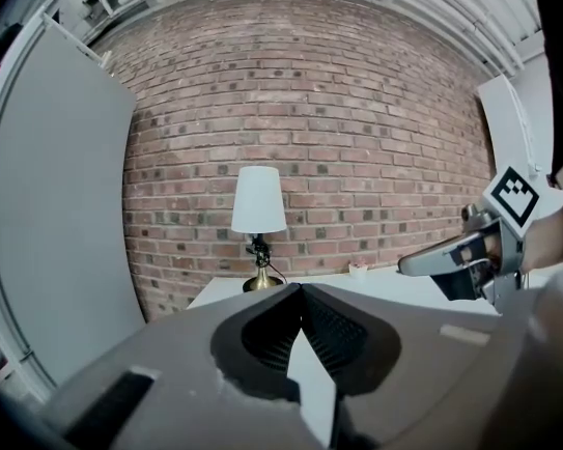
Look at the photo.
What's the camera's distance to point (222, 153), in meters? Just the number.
0.524
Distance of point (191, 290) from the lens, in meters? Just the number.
0.601
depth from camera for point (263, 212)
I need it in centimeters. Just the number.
39.3
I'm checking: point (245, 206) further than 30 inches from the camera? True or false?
False.
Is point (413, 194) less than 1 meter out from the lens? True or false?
True.
